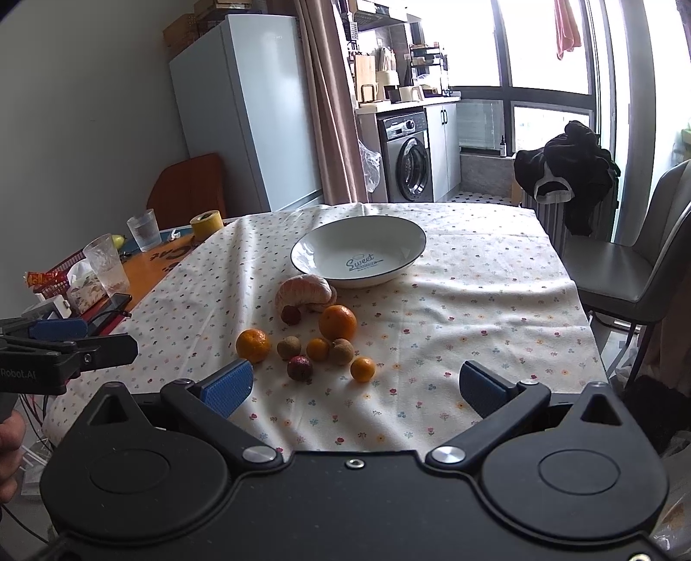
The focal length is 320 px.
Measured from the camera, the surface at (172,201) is 1.272 m away.
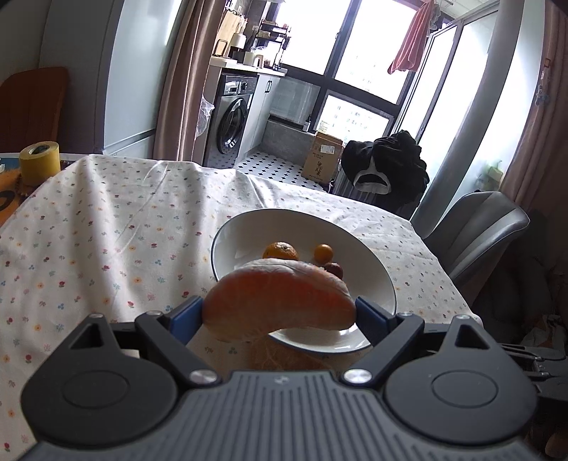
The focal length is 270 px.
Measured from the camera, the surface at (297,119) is 2.705 m away.
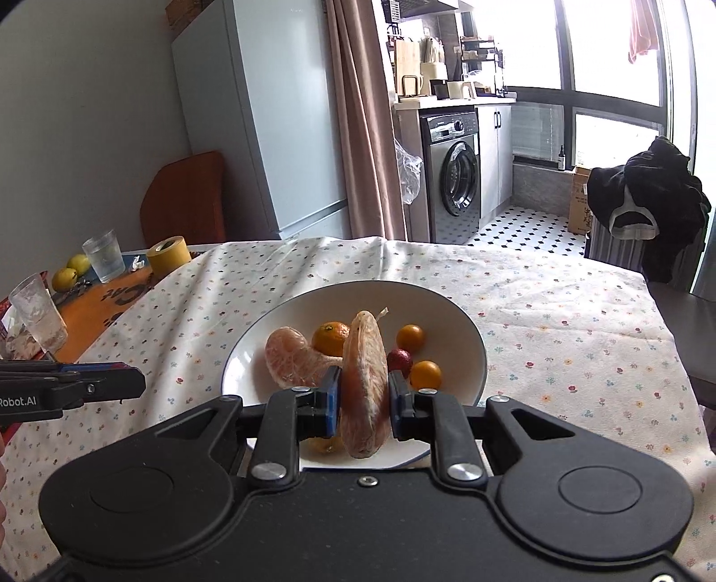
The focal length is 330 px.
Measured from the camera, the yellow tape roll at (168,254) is 0.509 m away.
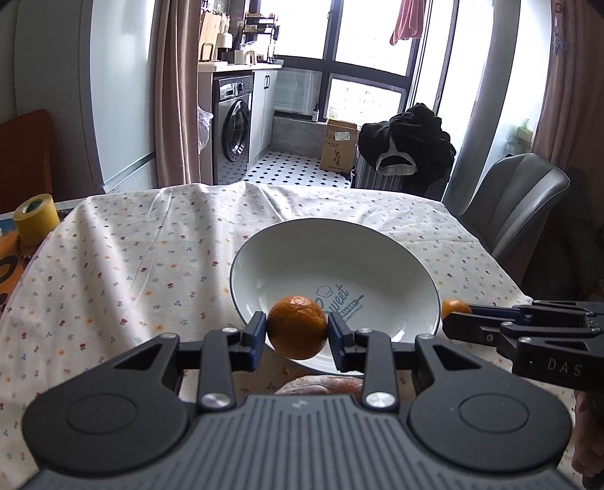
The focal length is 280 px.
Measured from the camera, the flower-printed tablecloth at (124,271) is 0.282 m away.
